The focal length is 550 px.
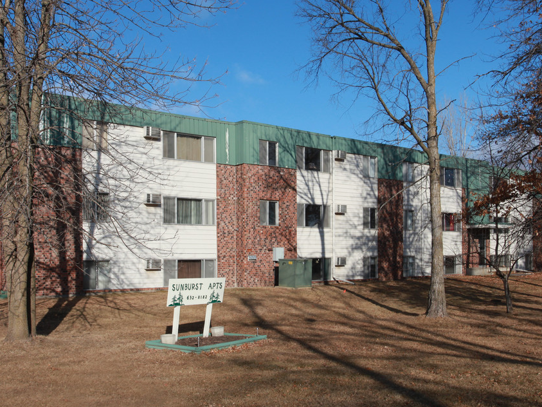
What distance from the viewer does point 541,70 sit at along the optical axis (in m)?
14.7

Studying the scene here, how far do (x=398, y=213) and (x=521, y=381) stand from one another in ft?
77.6

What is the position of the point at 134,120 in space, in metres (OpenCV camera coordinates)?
(-5.28, -3.19, 21.08)

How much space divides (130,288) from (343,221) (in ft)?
39.6

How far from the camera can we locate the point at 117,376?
874 centimetres

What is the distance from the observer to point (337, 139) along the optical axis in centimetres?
2854

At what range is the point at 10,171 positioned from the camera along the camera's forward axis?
11250 millimetres

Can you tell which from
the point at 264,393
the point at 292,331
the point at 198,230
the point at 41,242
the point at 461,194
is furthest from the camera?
the point at 461,194

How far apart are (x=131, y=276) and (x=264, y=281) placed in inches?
243

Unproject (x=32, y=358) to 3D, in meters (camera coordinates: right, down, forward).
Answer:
(-4.43, 2.87, 10.10)

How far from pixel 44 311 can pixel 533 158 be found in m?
14.7

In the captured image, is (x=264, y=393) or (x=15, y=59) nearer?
(x=264, y=393)

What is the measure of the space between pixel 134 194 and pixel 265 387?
576 inches

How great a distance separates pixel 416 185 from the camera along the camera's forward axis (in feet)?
110

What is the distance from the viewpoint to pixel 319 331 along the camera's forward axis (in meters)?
14.1

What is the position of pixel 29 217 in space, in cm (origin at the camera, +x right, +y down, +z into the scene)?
(-448, 27, 1004)

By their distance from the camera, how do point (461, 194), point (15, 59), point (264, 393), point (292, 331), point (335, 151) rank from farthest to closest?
1. point (461, 194)
2. point (335, 151)
3. point (292, 331)
4. point (15, 59)
5. point (264, 393)

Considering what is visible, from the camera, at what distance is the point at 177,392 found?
7.76 m

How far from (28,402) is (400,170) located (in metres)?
27.3

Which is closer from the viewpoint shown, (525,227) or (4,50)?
(4,50)

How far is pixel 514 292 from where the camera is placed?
82.4ft

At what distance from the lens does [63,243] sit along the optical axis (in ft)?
62.7

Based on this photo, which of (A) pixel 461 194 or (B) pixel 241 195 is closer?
(B) pixel 241 195
